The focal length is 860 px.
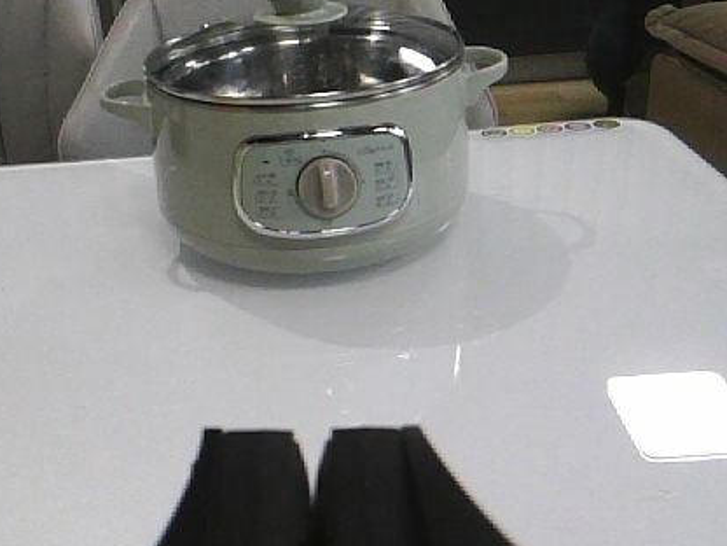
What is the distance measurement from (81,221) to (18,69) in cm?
84.7

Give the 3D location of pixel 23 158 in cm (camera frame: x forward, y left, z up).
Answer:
(150.3, 60.7, 20.5)

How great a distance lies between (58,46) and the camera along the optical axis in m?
1.369

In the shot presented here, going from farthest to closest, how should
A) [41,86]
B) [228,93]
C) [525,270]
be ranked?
[41,86] > [525,270] > [228,93]

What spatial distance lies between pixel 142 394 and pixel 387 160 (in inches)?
8.62

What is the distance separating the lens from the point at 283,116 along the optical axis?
1.811ft

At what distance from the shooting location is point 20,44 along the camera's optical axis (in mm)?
1438

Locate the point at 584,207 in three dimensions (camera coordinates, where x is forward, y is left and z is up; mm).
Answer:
(728, -182, 54)

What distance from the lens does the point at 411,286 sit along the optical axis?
2.038ft

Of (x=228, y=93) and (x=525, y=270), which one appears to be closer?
(x=228, y=93)

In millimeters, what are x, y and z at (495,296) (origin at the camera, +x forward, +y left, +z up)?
(605, -91, -16)

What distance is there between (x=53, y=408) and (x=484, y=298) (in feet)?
0.962

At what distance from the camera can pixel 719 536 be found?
40.9cm

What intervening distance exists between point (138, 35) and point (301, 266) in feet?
1.674

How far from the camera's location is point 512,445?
463 millimetres

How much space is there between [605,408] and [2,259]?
1.562ft

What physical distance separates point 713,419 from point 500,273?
19.2 centimetres

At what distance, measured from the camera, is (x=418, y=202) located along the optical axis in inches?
23.88

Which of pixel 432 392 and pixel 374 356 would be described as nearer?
pixel 432 392

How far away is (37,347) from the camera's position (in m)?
0.568

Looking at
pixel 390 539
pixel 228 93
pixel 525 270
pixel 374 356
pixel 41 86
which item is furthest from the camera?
pixel 41 86

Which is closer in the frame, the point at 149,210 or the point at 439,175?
the point at 439,175

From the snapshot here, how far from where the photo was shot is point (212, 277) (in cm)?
64.5
